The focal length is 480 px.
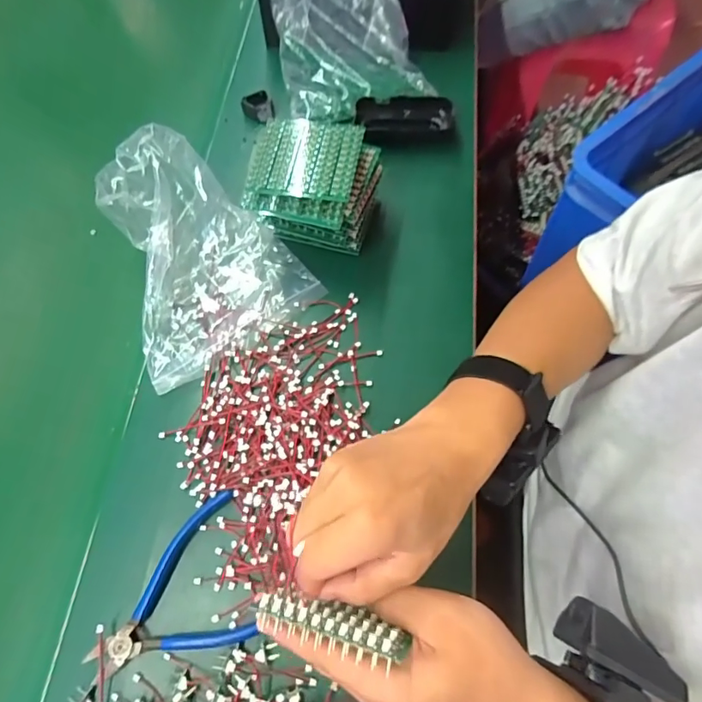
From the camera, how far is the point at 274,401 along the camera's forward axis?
41.0 cm

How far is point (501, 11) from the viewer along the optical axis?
0.960 meters

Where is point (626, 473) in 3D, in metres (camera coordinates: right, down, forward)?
(0.210, 0.093, 0.367)

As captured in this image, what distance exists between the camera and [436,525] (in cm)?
24.9

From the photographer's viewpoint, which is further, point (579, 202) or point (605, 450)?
point (579, 202)

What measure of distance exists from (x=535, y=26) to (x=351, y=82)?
0.675 meters

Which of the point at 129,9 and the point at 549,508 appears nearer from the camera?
the point at 549,508

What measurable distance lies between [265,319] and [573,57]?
1107mm

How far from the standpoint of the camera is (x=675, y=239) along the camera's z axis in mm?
302

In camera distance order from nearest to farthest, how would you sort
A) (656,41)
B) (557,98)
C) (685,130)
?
(685,130) < (656,41) < (557,98)

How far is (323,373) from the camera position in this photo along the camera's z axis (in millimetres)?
426

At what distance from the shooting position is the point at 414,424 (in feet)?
0.949

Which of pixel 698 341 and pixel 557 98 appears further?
pixel 557 98

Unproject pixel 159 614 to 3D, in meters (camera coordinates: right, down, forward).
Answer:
(-0.142, 0.194, 0.356)

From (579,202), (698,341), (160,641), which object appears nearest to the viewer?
(698,341)

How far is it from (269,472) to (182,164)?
0.301 m

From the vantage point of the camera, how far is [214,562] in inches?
14.43

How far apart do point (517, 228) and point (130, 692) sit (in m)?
0.880

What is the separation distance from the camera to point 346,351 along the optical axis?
1.423 feet

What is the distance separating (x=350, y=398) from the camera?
416 millimetres

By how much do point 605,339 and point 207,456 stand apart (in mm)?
328

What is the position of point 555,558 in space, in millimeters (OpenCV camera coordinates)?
(194, 197, 457)

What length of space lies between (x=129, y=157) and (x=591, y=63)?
1.141 metres
